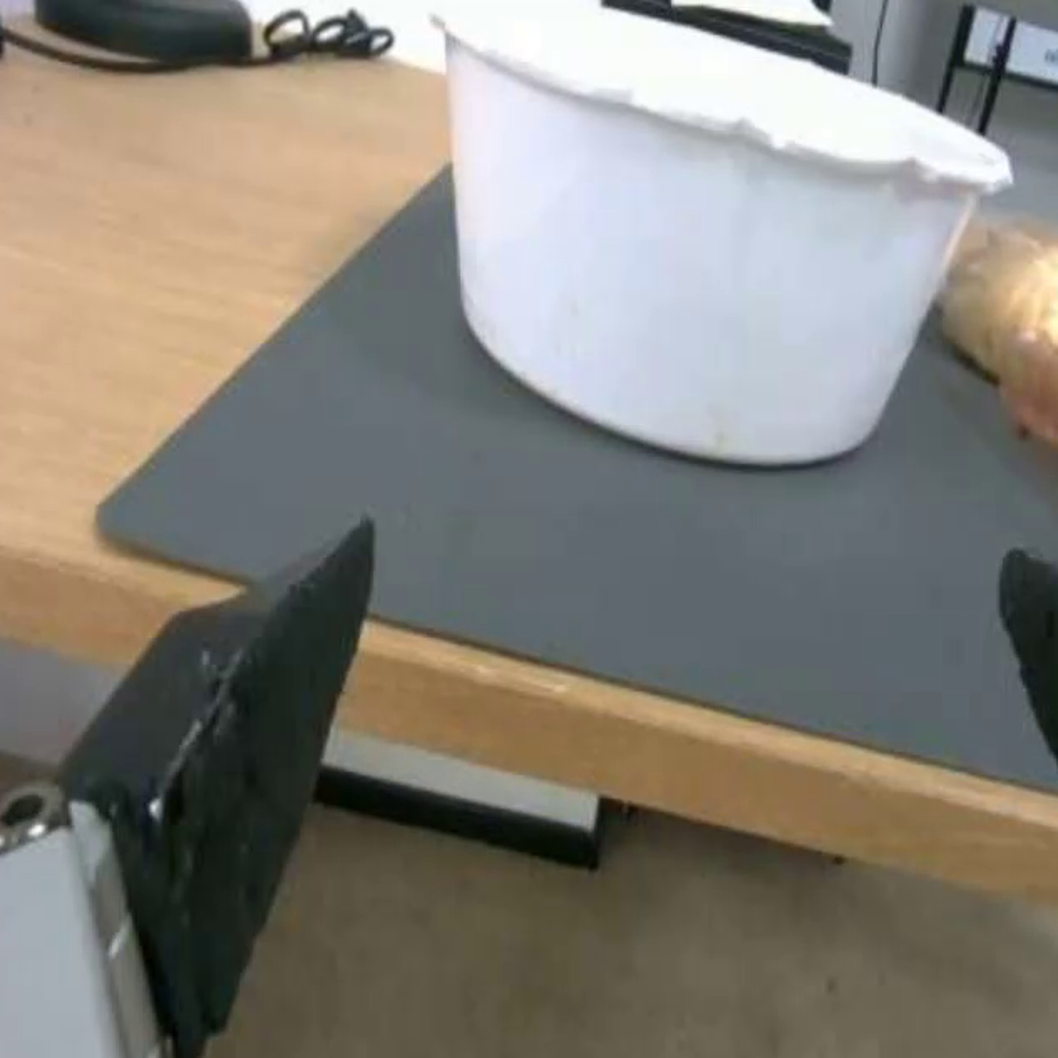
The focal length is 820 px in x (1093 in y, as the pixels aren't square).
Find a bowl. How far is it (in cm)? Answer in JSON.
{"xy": [690, 251], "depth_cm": 26.3}
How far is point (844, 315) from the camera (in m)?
0.282
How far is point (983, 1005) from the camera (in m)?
1.177
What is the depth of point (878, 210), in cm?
26.3
